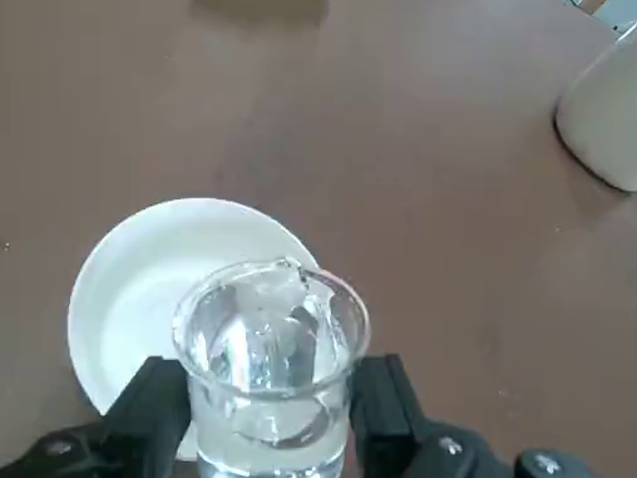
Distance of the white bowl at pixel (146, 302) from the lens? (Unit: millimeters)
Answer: Roughly 248 millimeters.
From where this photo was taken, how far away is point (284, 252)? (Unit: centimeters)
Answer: It's about 25.0 centimeters away.
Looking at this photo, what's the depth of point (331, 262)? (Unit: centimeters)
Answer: Roughly 31.1 centimeters from the viewpoint.
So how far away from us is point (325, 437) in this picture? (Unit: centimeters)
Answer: Depth: 13.4 centimeters.
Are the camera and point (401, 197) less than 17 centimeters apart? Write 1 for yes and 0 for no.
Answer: 0
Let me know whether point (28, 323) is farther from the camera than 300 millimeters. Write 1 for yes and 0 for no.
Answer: 0
